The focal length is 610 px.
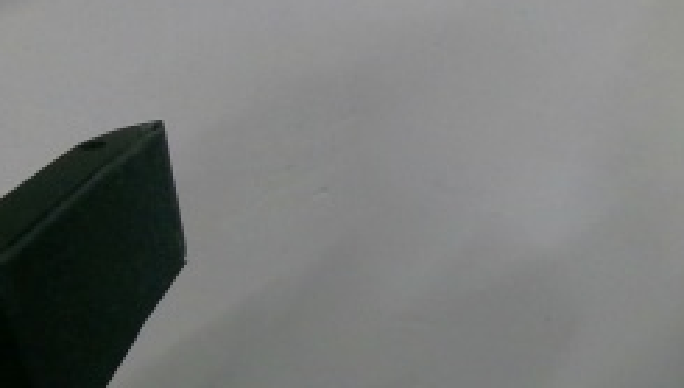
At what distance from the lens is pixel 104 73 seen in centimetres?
15.8

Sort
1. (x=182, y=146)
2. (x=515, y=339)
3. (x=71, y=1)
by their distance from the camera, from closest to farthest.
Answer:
1. (x=515, y=339)
2. (x=182, y=146)
3. (x=71, y=1)

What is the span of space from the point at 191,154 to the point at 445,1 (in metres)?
0.08

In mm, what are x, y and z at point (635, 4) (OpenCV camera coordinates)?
(80, -52, 155)

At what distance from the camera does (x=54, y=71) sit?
0.16 m

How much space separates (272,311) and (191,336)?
0.053 ft

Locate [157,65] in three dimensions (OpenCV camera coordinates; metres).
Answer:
(-0.046, -0.033, 0.158)

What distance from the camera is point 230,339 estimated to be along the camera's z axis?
12.4 cm

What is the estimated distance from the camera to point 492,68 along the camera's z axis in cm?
14.9

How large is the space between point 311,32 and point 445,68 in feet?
0.12

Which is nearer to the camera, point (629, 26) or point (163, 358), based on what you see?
point (163, 358)

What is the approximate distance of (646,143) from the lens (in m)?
0.14

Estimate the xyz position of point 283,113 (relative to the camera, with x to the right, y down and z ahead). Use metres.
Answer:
(-0.014, -0.020, 0.148)

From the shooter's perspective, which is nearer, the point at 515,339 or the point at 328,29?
the point at 515,339

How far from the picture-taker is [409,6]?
0.16m

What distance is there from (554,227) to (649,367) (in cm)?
3.3

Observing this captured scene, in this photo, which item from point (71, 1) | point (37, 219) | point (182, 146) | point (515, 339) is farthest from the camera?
point (71, 1)

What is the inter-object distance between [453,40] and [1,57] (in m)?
0.12

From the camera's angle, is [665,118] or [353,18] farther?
[353,18]

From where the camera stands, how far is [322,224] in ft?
0.44

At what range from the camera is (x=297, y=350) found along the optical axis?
0.12 metres

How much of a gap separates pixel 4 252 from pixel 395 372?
0.245 feet

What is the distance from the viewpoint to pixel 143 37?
162mm
